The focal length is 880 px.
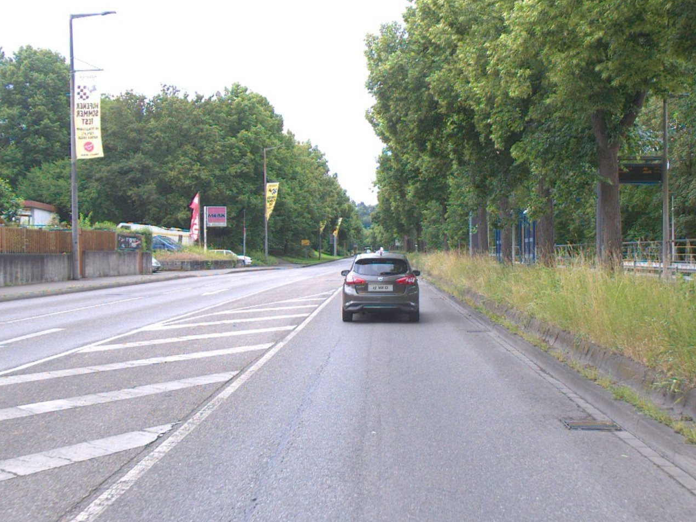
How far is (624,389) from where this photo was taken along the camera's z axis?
8584 mm

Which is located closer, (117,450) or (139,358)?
(117,450)

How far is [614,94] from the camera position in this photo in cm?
1658

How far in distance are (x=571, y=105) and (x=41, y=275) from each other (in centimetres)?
2643

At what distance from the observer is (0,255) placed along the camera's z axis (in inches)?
1284

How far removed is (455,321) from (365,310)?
2376 millimetres

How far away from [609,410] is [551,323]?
568 cm

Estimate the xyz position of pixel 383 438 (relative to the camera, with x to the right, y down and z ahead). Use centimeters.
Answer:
(30, 141, 736)

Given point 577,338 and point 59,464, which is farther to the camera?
point 577,338

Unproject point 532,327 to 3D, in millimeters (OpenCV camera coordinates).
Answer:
(3367, 1154, 15970)

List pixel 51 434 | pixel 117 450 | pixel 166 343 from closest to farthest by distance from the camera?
pixel 117 450 < pixel 51 434 < pixel 166 343

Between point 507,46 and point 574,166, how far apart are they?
632 centimetres

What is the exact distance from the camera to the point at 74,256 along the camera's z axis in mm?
39431

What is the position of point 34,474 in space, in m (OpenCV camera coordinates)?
(-2.12, 1.38, 6.13)

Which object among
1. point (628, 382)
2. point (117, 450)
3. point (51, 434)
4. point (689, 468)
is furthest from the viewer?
point (628, 382)

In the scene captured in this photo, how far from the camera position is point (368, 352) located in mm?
13696

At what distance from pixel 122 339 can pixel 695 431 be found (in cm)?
1095

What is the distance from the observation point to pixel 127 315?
21.2 m

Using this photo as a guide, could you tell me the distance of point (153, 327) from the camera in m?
18.0

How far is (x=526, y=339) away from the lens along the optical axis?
14.6m

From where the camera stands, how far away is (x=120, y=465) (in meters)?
6.38

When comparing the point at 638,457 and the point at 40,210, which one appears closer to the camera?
the point at 638,457

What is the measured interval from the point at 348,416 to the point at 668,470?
119 inches
